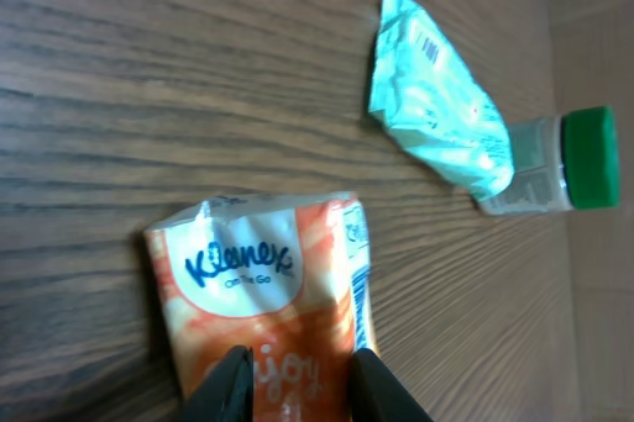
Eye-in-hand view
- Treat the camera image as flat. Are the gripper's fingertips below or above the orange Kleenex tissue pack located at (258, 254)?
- Below.
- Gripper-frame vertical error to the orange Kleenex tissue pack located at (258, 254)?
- 23 millimetres up.
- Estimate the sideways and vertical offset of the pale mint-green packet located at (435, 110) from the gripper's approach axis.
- 63 millimetres right and 39 millimetres up.
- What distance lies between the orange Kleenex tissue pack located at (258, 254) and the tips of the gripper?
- Roughly 29 millimetres.
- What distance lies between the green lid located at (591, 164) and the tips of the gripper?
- Roughly 233 millimetres.
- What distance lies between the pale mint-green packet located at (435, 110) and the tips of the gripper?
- Roughly 151 millimetres.
